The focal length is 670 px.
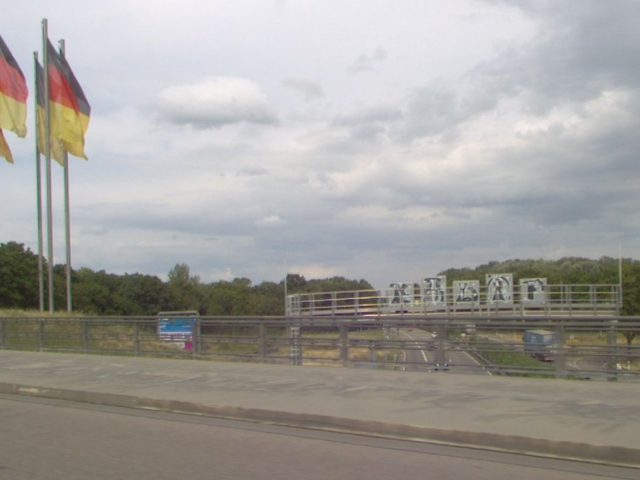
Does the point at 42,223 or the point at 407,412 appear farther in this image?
the point at 42,223

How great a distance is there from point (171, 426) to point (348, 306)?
27510 mm

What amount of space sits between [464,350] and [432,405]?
10.5 feet

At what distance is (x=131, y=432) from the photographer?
8.49 metres

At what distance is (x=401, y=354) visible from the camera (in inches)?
514

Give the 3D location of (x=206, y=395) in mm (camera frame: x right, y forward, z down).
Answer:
(-1820, 10621, 2410)

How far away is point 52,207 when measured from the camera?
148ft

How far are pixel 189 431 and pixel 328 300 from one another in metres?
28.0

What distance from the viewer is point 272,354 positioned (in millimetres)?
15002

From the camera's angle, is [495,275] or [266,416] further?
[495,275]

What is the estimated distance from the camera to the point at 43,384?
12705 mm

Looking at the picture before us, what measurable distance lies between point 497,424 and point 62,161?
49.8 meters

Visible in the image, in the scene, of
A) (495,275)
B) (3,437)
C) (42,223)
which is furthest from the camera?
(42,223)

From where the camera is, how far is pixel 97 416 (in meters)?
9.95

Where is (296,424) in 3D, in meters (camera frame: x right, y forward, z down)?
(-0.32, 8.80, 2.37)

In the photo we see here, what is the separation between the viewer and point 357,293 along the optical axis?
36.6 metres

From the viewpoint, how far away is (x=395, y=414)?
8549 millimetres

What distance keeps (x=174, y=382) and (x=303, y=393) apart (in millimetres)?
3008

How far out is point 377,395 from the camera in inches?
402

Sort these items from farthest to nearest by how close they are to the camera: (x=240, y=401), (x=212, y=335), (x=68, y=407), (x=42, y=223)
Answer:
1. (x=42, y=223)
2. (x=212, y=335)
3. (x=68, y=407)
4. (x=240, y=401)

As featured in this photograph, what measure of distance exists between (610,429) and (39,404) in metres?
8.98

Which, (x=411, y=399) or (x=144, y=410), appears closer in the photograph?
(x=411, y=399)

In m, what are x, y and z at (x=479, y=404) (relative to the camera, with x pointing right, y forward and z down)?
(2.25, 9.20, 2.23)
